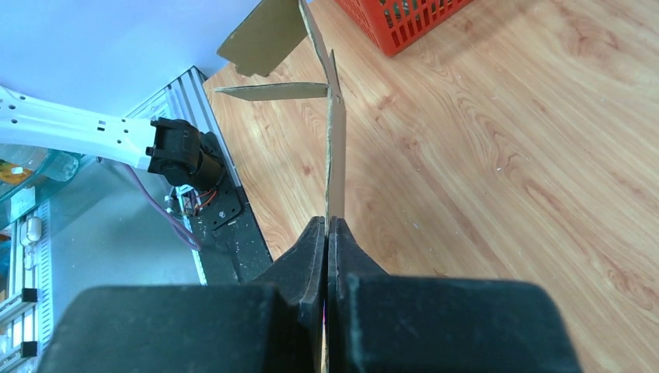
Prompt: distance from camera to the point at (x=57, y=185)? Write numbers in words.
Response: seventy-nine centimetres

Prompt: Estimate the distance from the camera to the point at (x=219, y=74). Write numbers in words.
Response: seventy-two centimetres

Prompt: The basket seen at (x=396, y=19) further away than the point at (x=89, y=210)? (yes/no)
Response: no

Prompt: Between the black base rail seen at (x=234, y=225) and the point at (x=57, y=185), how far is it? Write numbers in words.
Response: fifty-four centimetres

Prompt: Need to know the nearer one: the black base rail seen at (x=234, y=225) or the point at (x=574, y=186).
Response: the point at (x=574, y=186)

